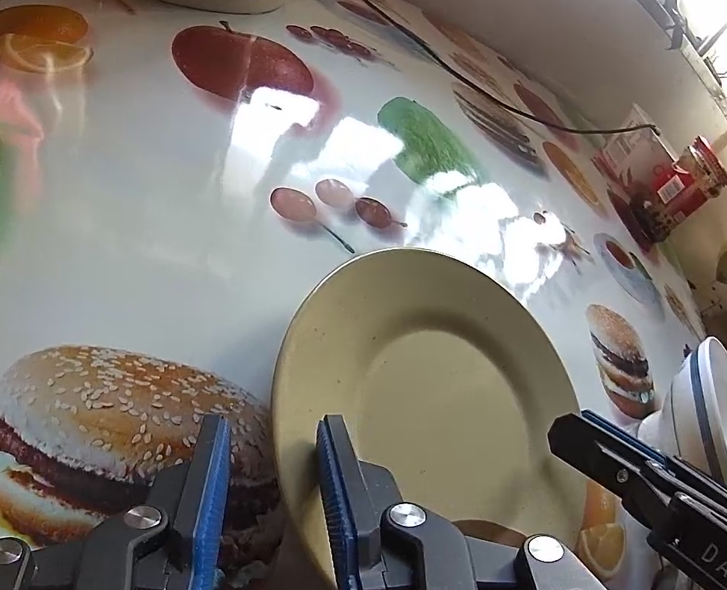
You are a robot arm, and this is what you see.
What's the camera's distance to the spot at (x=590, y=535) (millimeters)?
The estimated depth of the spot at (x=590, y=535) from the camera is 192 mm.

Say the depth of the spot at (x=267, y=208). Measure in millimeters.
Along the camera's viewing axis, the spot at (x=267, y=208) is 179 mm out.

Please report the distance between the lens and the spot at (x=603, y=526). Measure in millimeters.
In this image, the depth of the spot at (x=603, y=526) is roughly 200 mm.

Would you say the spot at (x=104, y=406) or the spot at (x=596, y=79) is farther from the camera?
Of the spot at (x=104, y=406) and the spot at (x=596, y=79), the one with the larger depth is the spot at (x=596, y=79).

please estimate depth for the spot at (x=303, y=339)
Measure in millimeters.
From the viewpoint of this photo, the spot at (x=303, y=339) is 135 mm away.

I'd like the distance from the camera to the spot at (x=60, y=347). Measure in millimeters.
From the lens, the spot at (x=60, y=347) is about 112 mm away.

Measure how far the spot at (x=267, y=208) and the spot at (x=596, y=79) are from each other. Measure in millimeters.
From the spot at (x=267, y=208) to the spot at (x=596, y=79) it is 594 mm.

